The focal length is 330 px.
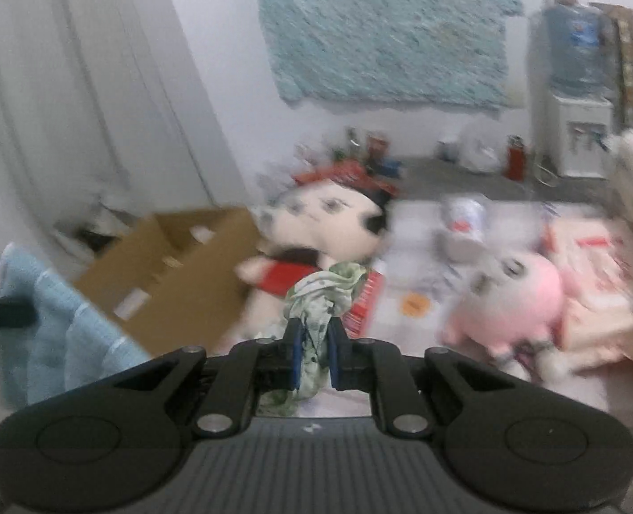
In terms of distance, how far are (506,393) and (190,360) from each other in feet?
0.26

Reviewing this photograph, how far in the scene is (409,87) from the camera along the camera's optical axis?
135.8 cm

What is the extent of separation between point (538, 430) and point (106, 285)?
62.1 centimetres

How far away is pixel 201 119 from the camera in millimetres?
1518

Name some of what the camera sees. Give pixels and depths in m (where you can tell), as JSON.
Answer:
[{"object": "blue towel", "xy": [63, 327]}, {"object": "open cardboard box", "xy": [183, 260]}, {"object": "pink plush", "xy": [517, 300], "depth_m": 0.213}, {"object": "crumpled green-patterned white cloth", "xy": [324, 293], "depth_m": 0.139}]

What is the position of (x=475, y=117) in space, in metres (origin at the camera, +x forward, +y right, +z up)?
(1.322, 0.745, 0.655)

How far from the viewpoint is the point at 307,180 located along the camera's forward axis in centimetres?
168.2

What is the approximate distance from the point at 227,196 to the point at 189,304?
152.2cm

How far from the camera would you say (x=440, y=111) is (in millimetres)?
1402

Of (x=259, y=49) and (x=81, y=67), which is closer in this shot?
(x=81, y=67)

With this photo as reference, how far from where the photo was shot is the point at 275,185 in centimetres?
176.1

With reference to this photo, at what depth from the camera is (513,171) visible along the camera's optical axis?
1.27 meters

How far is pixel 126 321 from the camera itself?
280 mm

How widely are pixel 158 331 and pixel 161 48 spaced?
163.6 centimetres

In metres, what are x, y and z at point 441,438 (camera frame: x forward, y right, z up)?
(0.055, 0.025, -0.036)

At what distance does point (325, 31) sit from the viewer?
1323 millimetres

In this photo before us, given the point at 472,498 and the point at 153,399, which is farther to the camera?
the point at 153,399

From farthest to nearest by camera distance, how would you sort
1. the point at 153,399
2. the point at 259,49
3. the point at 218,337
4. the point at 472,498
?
the point at 259,49, the point at 218,337, the point at 153,399, the point at 472,498
